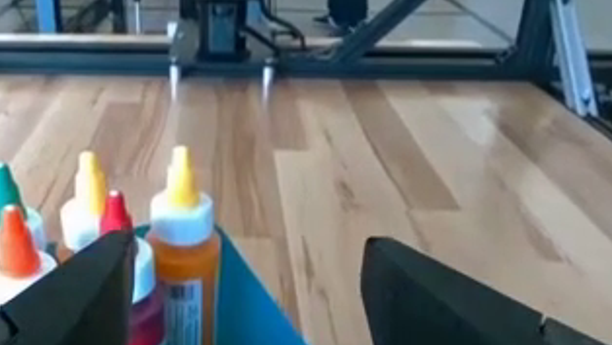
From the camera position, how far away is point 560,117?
70.9 centimetres

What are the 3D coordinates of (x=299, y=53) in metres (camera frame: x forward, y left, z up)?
(0.800, 0.011, 0.150)

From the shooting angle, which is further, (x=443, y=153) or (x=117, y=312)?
(x=443, y=153)

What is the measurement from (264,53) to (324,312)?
0.484 metres

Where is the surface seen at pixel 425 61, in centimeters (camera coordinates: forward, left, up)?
(82.9, -14.8, 14.1)

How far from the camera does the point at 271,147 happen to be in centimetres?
58.5

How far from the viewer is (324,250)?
1.426 ft

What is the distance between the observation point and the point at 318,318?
36.6 centimetres

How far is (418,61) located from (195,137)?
355 mm

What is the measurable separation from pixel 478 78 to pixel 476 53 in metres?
0.048

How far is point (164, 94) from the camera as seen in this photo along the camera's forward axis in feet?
2.284

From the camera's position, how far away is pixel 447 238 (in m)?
0.464

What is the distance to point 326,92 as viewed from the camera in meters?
0.739

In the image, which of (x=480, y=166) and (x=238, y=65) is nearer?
(x=480, y=166)

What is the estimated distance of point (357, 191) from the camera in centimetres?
51.5

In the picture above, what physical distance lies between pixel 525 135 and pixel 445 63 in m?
0.203

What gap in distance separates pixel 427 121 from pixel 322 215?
9.46 inches

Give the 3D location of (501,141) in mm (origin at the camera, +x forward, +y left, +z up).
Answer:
(640, -184, 30)

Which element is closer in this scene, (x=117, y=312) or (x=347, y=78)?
(x=117, y=312)

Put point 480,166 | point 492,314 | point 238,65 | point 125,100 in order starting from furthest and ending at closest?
point 238,65 > point 125,100 > point 480,166 > point 492,314

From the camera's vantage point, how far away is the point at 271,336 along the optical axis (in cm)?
25.8

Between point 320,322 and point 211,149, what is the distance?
24.9 centimetres

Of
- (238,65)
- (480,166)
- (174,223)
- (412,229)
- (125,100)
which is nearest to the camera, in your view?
(174,223)
